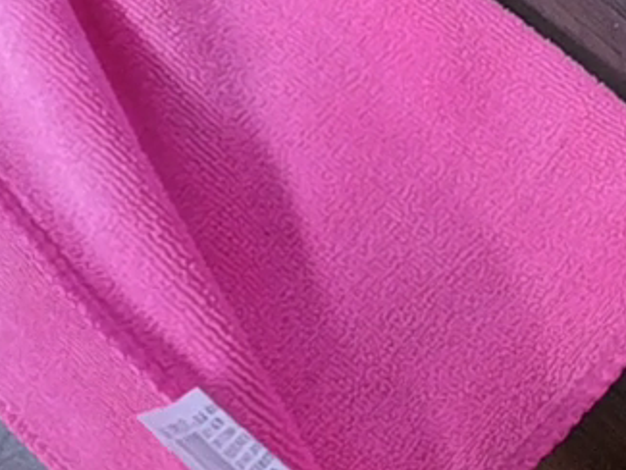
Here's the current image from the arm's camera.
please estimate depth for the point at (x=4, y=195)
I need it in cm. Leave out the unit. 15.1
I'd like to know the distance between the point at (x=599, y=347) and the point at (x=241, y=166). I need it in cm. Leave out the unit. 8.9
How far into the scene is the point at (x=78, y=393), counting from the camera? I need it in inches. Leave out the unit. 6.1
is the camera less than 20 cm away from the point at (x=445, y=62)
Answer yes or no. Yes
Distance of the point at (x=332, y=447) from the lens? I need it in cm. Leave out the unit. 14.0
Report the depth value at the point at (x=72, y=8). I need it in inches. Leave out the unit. 5.9
